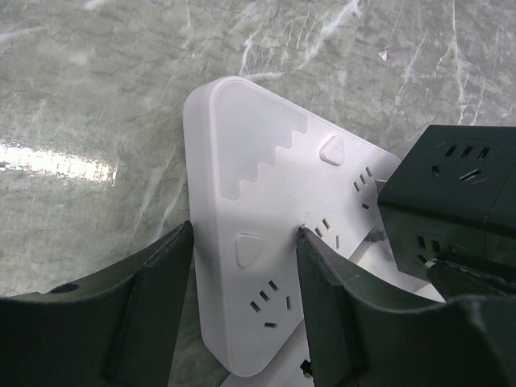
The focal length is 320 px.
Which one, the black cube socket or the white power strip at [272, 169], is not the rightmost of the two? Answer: the white power strip
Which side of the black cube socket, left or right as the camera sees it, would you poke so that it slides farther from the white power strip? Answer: left
